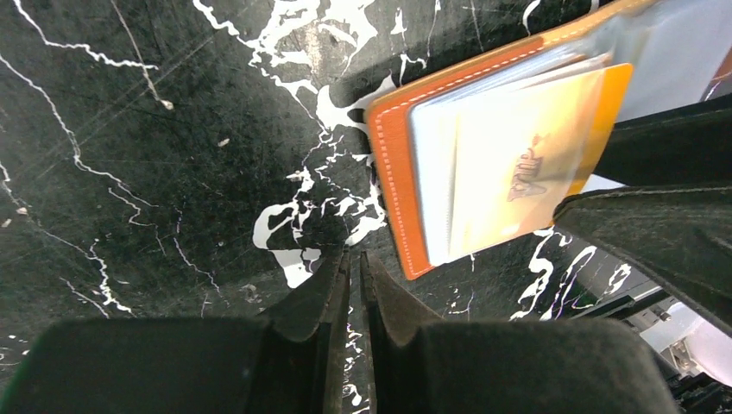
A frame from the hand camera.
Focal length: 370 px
**Question:** Which one is more in the foreground, the spot at (127, 141) or the card holder located at (393, 181)?
**Answer:** the spot at (127, 141)

**Question:** The yellow card located at (526, 164) or the spot at (308, 62), farther from camera?
**Answer:** the yellow card located at (526, 164)

**Question:** I need to know which is nearer the camera, the spot at (485, 316) or the spot at (346, 272).
**Answer:** the spot at (346, 272)

**Question:** In this picture, how far from the camera is the spot at (190, 253)? Roughly is fine.
**Answer:** 127 millimeters

**Question:** The spot at (285, 264) — depth? Roughly is fine.
**Answer:** 147 millimeters

**Question:** What's the straight distance from the spot at (285, 264) over to the card holder located at (393, 181)? Roughly is fine.
**Answer:** 55 millimeters

**Question:** i need the depth for the spot at (500, 156)
Roughly is fine.
**Answer:** 126 millimeters

